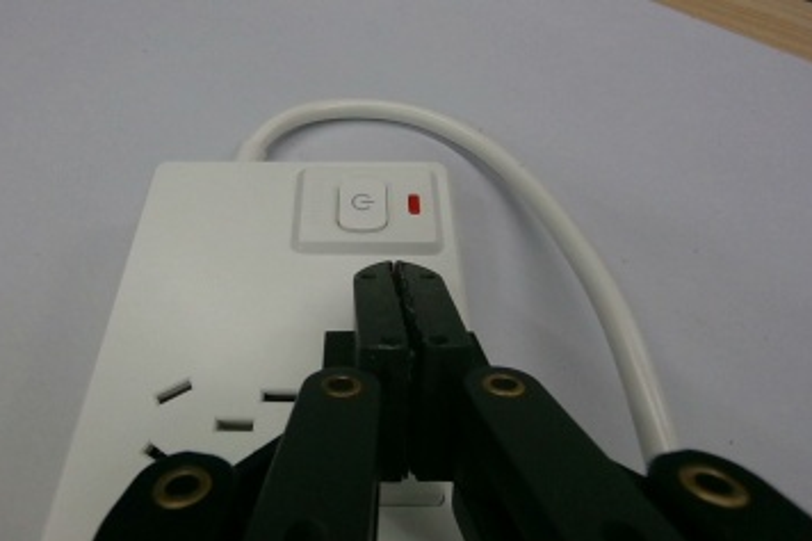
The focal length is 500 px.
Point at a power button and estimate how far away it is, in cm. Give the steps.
Pixel: (361, 206)
Edge pixels: (338, 205), (386, 205)
Size in pixels = 386 − 338 = 48 px
Physical size ≈ 1.3 cm
Distance from the camera = focal length × physical size ÷ size in pixels = 500 × 1.3 ÷ 48 = 13.5 cm
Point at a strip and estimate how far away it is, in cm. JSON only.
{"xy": [210, 284], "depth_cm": 12.0}
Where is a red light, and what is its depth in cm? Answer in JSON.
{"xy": [416, 206], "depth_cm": 13.1}
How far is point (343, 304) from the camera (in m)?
0.12
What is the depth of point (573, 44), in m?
0.21
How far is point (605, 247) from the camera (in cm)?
15.5
